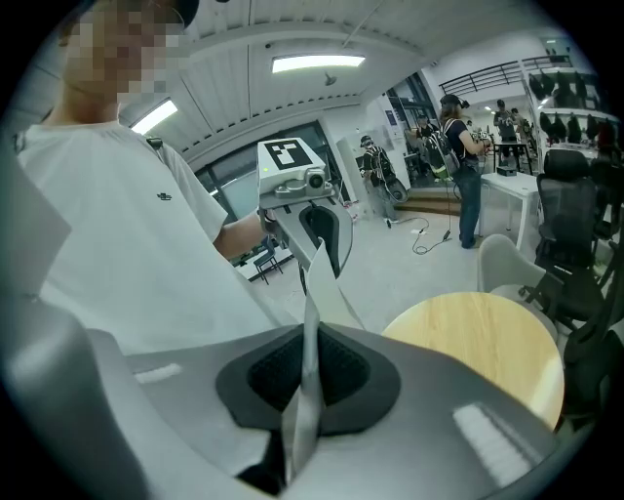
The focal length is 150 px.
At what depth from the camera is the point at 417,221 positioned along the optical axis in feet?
7.249

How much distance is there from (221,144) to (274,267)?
2.677 m

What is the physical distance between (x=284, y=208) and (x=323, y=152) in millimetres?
3691

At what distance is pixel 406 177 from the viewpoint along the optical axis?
295.3 cm

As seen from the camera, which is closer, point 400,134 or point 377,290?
point 377,290

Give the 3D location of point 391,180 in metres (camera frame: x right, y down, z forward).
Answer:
(1.329, -1.196, 2.157)

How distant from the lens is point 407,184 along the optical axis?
3007 millimetres

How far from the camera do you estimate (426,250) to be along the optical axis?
158.6 cm

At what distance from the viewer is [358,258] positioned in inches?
83.73

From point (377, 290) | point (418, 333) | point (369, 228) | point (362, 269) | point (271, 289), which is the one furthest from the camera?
point (369, 228)

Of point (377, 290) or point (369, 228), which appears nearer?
point (377, 290)

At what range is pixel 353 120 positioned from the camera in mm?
2730

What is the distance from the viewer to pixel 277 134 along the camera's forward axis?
2688 mm

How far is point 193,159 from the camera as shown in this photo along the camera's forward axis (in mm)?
2041

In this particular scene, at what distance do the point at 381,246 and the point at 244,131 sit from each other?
10.506 feet

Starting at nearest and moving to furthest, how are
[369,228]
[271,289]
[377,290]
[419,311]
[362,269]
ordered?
1. [419,311]
2. [377,290]
3. [362,269]
4. [271,289]
5. [369,228]

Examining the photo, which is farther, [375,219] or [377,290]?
[375,219]

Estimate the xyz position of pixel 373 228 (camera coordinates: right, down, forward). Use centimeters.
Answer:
(120.0, -45.6, 272.1)

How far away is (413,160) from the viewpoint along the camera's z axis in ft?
10.436

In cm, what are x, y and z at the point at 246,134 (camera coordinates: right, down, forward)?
(-126.2, -224.2, 224.1)

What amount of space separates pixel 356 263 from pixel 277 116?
121.40 inches

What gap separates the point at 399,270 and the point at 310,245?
173.9cm

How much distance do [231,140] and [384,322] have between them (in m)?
3.626
